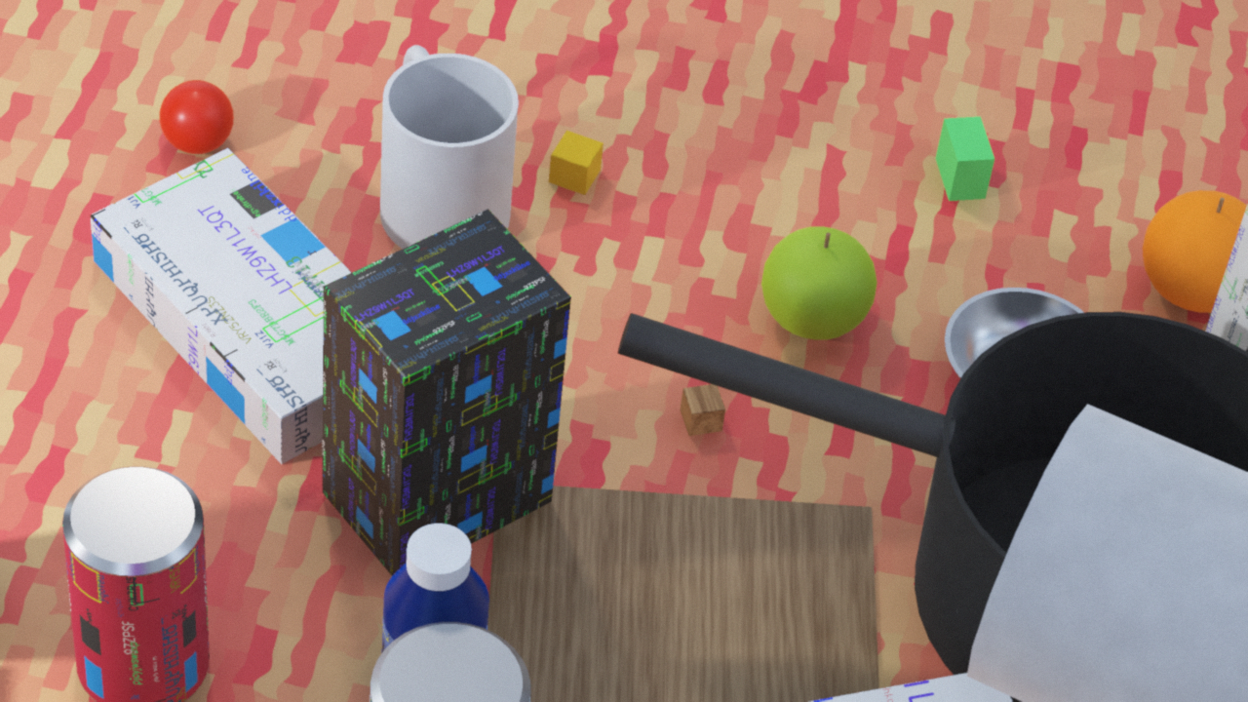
1. Tell me the distance from the camera to the block at 964,158. (Unit: m)
1.76 m
2. Tell me the distance from the camera to the can at 137,586. (Unit: m)
1.42 m
3. Tell me the distance from the camera to the surface at 1069,310. (Unit: m)
1.70 m
4. Tell me the distance from the camera to the ball at 196,117. (Unit: m)
1.73 m
5. Tell me the distance from the camera to the mug at 443,171. (Unit: m)
1.67 m
